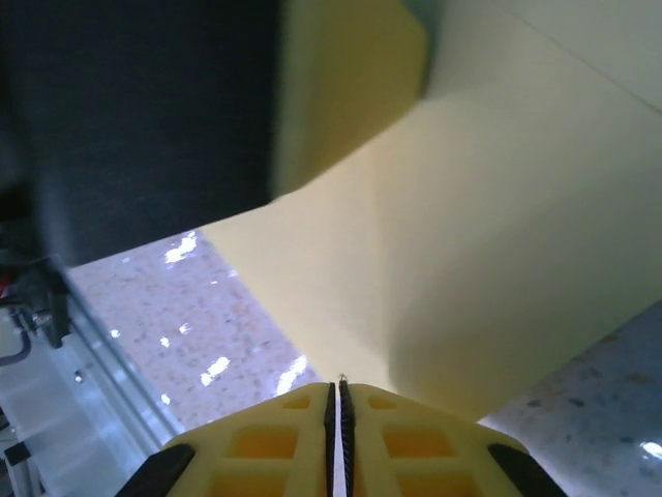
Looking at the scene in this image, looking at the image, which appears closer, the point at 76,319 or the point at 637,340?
the point at 637,340

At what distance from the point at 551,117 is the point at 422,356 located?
6.0 centimetres

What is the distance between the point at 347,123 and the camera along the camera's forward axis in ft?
0.210

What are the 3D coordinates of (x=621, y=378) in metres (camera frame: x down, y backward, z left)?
(0.023, -0.073, -0.053)

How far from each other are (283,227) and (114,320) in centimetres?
16.5

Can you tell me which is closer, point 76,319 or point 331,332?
point 331,332

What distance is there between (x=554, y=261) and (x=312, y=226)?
60 mm

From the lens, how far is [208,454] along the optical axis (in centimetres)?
6.1

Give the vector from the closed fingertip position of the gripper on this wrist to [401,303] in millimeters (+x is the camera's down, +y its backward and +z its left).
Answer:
(-22, -7, -16)

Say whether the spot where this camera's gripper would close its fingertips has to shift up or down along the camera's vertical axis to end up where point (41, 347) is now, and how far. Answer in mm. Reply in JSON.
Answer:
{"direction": "down", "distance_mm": 51}

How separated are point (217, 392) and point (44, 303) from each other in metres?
0.191

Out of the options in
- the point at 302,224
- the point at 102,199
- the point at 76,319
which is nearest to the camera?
the point at 102,199

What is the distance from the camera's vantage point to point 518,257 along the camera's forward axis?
79 mm

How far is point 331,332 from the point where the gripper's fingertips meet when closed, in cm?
2.8

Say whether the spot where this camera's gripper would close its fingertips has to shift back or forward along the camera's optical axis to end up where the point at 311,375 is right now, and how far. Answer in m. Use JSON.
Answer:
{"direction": "forward", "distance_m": 0.038}

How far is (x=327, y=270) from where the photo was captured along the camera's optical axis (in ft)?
0.371

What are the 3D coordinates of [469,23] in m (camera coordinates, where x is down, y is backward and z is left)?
(-0.042, -0.073, -0.025)

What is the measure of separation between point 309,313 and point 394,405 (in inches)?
1.99

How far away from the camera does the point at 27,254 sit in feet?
0.207

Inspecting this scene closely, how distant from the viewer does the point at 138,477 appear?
5.6cm

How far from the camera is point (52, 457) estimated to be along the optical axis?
0.506m

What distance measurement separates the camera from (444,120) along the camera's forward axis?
0.266ft

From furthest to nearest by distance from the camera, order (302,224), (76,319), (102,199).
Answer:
(76,319) > (302,224) > (102,199)

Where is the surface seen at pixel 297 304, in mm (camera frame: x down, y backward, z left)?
(16, -125, 11)

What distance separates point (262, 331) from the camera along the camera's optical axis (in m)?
0.141

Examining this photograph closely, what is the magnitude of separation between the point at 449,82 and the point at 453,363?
62 millimetres
